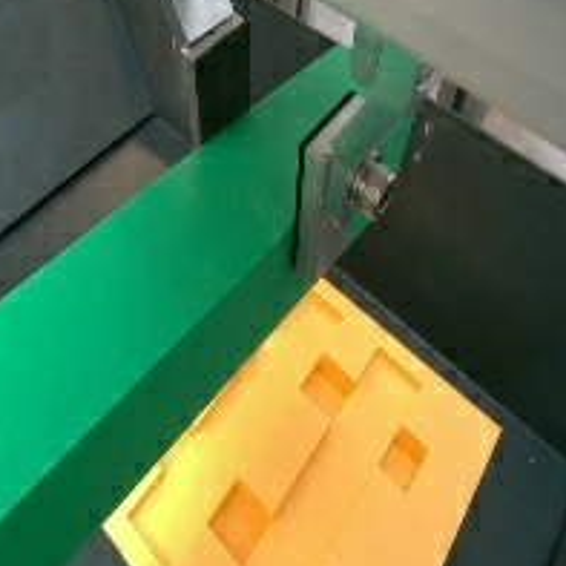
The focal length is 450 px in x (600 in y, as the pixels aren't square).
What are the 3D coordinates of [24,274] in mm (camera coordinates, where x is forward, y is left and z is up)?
(436, 265, 7)

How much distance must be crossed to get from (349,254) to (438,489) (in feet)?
0.650

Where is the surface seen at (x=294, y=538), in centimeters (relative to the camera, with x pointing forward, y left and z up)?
(30.1, -0.8, -13.0)

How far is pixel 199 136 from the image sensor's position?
0.137 meters

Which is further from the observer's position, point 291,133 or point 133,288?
point 291,133

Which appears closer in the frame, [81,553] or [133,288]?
[133,288]

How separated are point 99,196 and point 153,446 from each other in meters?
0.439

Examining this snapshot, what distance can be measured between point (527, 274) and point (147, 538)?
1.046ft

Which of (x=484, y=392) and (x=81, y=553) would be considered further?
(x=484, y=392)

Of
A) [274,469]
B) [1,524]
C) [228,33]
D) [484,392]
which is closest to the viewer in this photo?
[1,524]

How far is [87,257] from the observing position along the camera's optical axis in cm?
10.8

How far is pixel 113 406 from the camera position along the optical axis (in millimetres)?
89

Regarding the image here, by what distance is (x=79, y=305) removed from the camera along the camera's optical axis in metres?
0.101

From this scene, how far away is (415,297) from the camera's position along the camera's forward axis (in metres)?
0.432

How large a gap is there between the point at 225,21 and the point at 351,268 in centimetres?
34.9

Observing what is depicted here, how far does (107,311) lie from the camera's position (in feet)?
0.332

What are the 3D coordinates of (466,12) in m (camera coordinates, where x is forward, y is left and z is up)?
(0.057, -0.022, 0.024)

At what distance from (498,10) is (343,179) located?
57 mm

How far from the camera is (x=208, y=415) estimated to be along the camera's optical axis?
13.27 inches

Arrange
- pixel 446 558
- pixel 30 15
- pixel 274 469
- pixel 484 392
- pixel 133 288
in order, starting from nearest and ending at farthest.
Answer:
pixel 133 288, pixel 274 469, pixel 446 558, pixel 484 392, pixel 30 15

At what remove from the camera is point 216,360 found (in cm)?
11.8

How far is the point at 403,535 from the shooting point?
300 mm

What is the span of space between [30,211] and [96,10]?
0.201 meters
